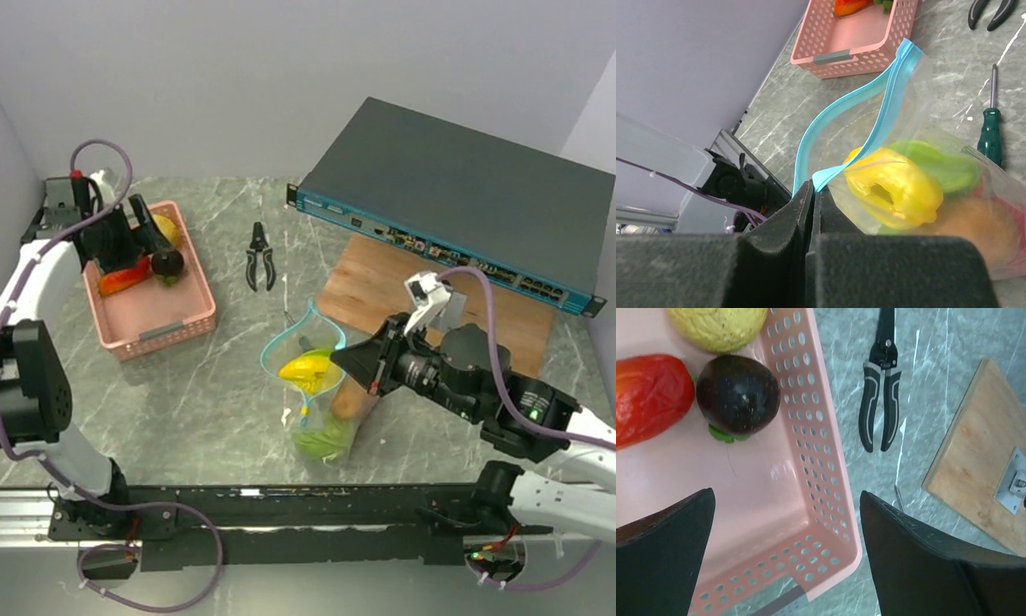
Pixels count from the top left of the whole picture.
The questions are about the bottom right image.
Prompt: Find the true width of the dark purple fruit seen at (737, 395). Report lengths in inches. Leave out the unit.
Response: 2.5

